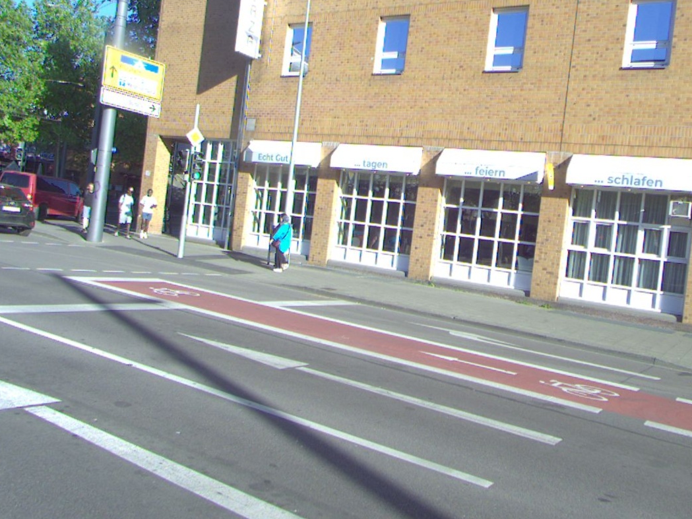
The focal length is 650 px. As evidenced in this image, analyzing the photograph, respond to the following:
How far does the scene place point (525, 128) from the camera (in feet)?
57.2

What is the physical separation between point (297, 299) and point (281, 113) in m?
10.4

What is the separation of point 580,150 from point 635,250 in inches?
112

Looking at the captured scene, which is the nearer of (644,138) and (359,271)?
(644,138)

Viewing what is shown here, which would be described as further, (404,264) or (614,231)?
(404,264)

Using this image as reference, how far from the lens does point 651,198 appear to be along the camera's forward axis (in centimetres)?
1582

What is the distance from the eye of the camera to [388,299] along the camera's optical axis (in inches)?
598

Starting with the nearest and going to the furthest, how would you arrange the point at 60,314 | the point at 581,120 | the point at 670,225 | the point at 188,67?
1. the point at 60,314
2. the point at 670,225
3. the point at 581,120
4. the point at 188,67

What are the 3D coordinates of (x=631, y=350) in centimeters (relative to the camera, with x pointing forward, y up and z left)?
(1167, -162, -528)

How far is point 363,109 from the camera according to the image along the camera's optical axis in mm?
20662

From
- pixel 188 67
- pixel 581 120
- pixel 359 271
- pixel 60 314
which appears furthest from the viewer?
pixel 188 67

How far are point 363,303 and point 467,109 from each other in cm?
706

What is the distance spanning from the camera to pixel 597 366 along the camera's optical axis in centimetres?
996

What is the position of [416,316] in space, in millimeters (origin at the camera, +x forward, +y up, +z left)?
(13714, -1153, -1507)

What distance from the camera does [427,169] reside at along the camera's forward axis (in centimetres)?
1922

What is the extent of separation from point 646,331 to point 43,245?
1626cm

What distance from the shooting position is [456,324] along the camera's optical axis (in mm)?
13281

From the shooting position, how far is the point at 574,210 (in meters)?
17.1

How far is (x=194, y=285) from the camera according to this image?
1406cm

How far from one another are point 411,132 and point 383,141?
1.04m

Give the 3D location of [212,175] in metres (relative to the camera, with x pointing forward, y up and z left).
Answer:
(28.85, 3.53, 5.77)

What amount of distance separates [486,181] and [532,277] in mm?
2964

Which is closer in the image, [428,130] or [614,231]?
[614,231]
